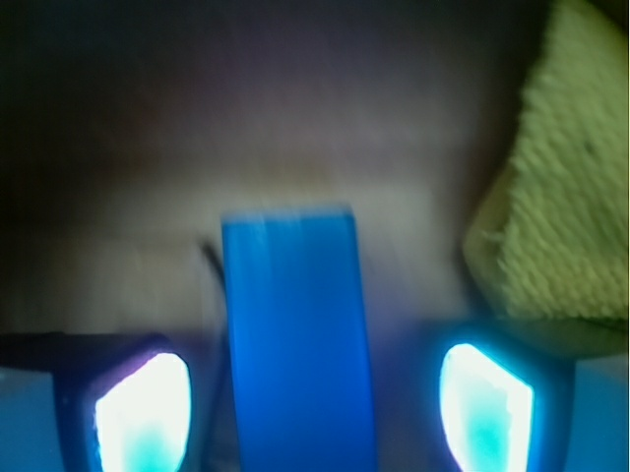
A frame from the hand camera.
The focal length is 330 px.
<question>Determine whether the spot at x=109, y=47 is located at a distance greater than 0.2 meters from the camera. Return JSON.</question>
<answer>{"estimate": false}</answer>
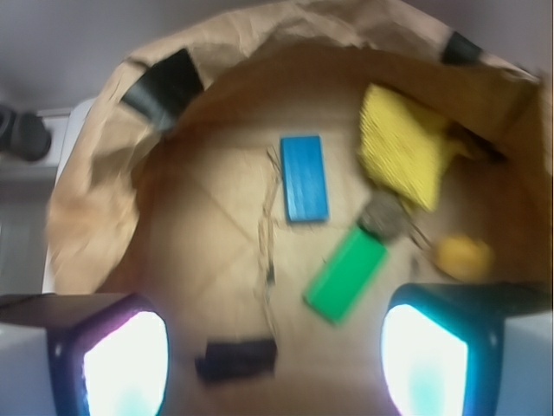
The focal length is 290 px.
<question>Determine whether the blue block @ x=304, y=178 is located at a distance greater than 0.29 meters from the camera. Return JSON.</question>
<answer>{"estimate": false}</answer>
